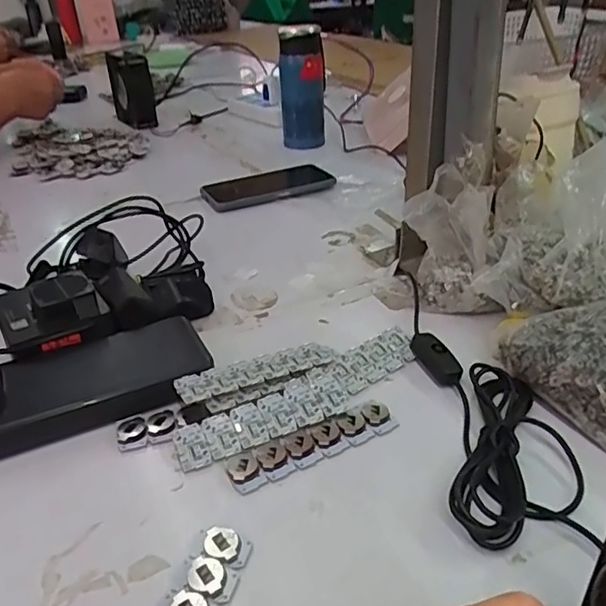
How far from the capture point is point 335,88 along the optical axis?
4.386 feet

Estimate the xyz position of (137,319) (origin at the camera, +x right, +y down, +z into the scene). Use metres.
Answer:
(-0.122, 0.012, 0.427)

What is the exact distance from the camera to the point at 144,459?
34.5 cm

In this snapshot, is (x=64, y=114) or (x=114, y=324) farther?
(x=64, y=114)

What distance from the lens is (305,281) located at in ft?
1.77

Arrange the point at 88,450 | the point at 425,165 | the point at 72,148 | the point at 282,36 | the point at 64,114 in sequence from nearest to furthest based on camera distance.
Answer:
1. the point at 88,450
2. the point at 425,165
3. the point at 282,36
4. the point at 72,148
5. the point at 64,114

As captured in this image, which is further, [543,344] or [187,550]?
[543,344]

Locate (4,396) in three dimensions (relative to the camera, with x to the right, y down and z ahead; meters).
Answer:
(-0.187, 0.058, 0.363)

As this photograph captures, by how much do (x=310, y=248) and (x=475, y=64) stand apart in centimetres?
24.2

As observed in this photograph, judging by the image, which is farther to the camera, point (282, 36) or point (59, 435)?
point (282, 36)

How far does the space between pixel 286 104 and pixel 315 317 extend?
1.640 feet

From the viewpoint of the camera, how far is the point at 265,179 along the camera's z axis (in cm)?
78.7

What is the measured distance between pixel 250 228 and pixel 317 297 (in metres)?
0.18

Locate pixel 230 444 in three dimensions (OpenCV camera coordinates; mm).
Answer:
(-43, 84, 344)

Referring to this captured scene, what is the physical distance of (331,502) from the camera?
31.2cm

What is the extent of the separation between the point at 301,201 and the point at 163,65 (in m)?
1.27

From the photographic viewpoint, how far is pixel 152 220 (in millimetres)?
535

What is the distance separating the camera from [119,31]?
7.713 feet

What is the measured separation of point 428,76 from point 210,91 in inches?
40.13

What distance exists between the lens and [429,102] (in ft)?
1.62

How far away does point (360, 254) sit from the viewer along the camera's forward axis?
590 mm

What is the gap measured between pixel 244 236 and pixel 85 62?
1759mm

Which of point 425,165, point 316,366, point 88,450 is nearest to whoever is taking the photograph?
point 88,450
